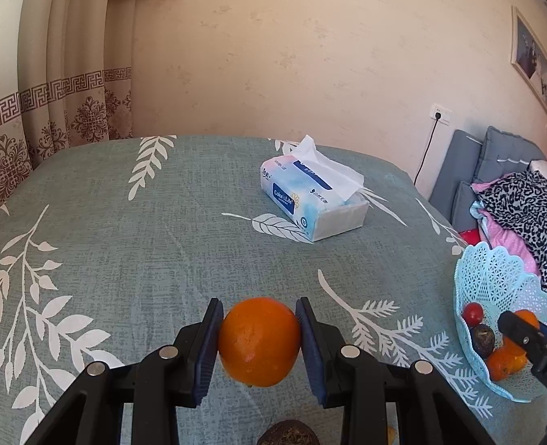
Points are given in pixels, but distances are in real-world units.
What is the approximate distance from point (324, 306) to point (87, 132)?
2.386 ft

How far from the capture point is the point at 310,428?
0.120 m

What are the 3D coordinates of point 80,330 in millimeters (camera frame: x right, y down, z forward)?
(-159, 87, 146)

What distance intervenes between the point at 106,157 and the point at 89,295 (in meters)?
0.273

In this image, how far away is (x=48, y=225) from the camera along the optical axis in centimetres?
22.0

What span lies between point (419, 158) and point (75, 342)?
61.78 inches

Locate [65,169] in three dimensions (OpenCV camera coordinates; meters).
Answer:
(-0.351, -0.100, 0.308)

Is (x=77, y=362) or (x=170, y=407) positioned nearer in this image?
(x=170, y=407)

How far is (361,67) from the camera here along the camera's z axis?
0.912 meters

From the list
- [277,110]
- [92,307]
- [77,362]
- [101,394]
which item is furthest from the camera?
[277,110]

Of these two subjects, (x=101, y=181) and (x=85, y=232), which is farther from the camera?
(x=101, y=181)

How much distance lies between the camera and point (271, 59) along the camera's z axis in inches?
33.49

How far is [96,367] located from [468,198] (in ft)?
5.276

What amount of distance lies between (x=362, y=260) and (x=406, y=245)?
0.091m

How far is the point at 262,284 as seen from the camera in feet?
0.738

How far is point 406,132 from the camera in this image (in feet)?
3.709

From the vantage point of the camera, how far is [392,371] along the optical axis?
67mm

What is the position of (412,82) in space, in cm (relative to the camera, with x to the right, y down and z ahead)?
(70.2, -70.9, 96.8)

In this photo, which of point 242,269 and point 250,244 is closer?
point 242,269

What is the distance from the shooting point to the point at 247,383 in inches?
3.63

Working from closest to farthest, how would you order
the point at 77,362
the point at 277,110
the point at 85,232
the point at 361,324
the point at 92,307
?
the point at 77,362, the point at 92,307, the point at 361,324, the point at 85,232, the point at 277,110

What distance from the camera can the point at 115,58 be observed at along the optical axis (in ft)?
2.116

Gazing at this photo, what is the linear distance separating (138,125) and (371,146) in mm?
1094
